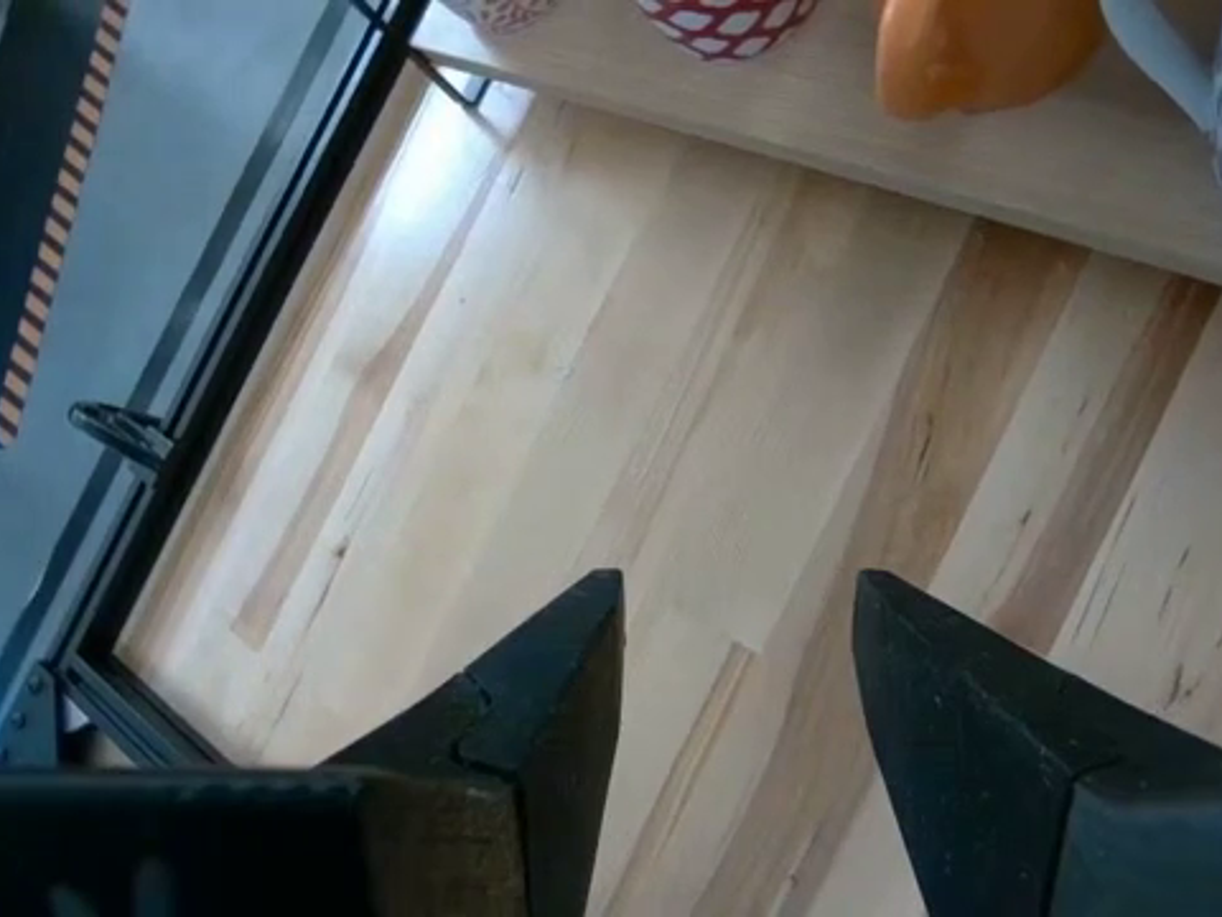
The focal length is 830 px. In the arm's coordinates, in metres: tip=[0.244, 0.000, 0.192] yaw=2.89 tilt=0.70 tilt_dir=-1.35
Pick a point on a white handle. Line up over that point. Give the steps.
White handle: pixel (1146, 36)
Where the gripper would land: (914, 658)
Gap right in the picture: about 0.079 m
Gap up in the picture: about 0.146 m
Picture right, in the arm's axes = (cos(yaw), sin(yaw)) = (cos(2.89), sin(2.89)) = (-0.969, 0.249)
Picture up, in the arm's axes = (-sin(yaw), cos(yaw)) = (-0.249, -0.969)
Move = gap right * picture right + gap up * picture up = 0.079 * (-0.969, 0.249) + 0.146 * (-0.249, -0.969) = (-0.113, -0.122) m
Goal = tip + move = (0.244, 0.000) + (-0.113, -0.122) = (0.131, -0.122) m
Length of the move = sqrt((-0.113)^2 + (-0.122)^2) = 0.166 m
Lined up before the move (within 0.02 m)? 0.166 >= 0.02, so no
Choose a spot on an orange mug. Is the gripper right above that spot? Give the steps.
Orange mug: pixel (978, 54)
Where the gripper would land: (914, 658)
Gap right in the picture: about 0.040 m
Gap up in the picture: about 0.161 m
Picture right, in the arm's axes = (cos(yaw), sin(yaw)) = (cos(2.89), sin(2.89)) = (-0.969, 0.249)
Picture up, in the arm's axes = (-sin(yaw), cos(yaw)) = (-0.249, -0.969)
Move = gap right * picture right + gap up * picture up = 0.040 * (-0.969, 0.249) + 0.161 * (-0.249, -0.969) = (-0.079, -0.146) m
Goal = tip + move = (0.244, 0.000) + (-0.079, -0.146) = (0.165, -0.146) m
Length of the move = sqrt((-0.079)^2 + (-0.146)^2) = 0.166 m
Lined up (within 0.02 m)? 0.166 >= 0.02, so no
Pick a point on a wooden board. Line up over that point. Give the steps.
Wooden board: pixel (1085, 166)
Where the gripper would land: (914, 658)
Gap right in the picture: about 0.069 m
Gap up in the picture: about 0.149 m
Picture right, in the arm's axes = (cos(yaw), sin(yaw)) = (cos(2.89), sin(2.89)) = (-0.969, 0.249)
Picture up, in the arm's axes = (-sin(yaw), cos(yaw)) = (-0.249, -0.969)
Move = gap right * picture right + gap up * picture up = 0.069 * (-0.969, 0.249) + 0.149 * (-0.249, -0.969) = (-0.104, -0.127) m
Goal = tip + move = (0.244, 0.000) + (-0.104, -0.127) = (0.140, -0.127) m
Length of the move = sqrt((-0.104)^2 + (-0.127)^2) = 0.164 m
Lined up before the move (within 0.02 m)? 0.164 >= 0.02, so no
